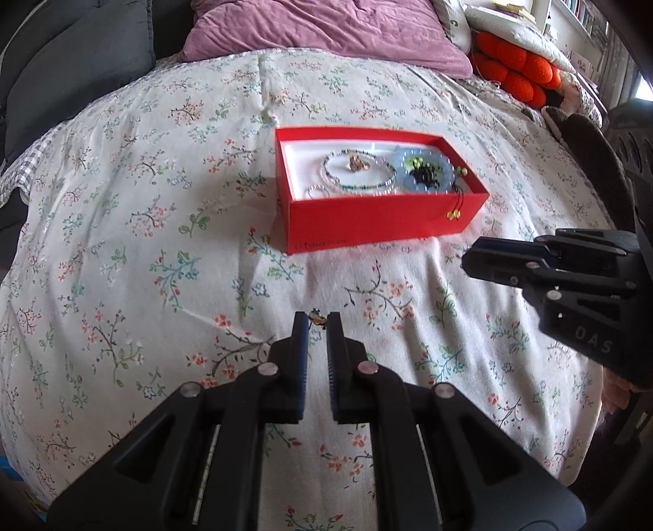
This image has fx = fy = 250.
Check the photo: how much farther is the red box at pixel (367, 223) than point (338, 354)? Roughly is fine. Reply in plain English. The red box at pixel (367, 223) is 9 cm farther back.
Tell me how far into the scene the small amber earring at pixel (316, 318) sits, measured from the camera. Roughly is fine. Reply in plain English. Roughly 17 cm from the viewpoint.
Need depth of point (284, 75) from the camera. Roughly is fine. Reply in plain English. I'd estimate 31 cm.
What's the range from the camera to point (471, 306)? Roughly is fine. Reply in plain English. It's about 18 cm away.
Which one is less deep in the scene, point (437, 419) or point (188, 114)? Reply in plain English. Going with point (437, 419).
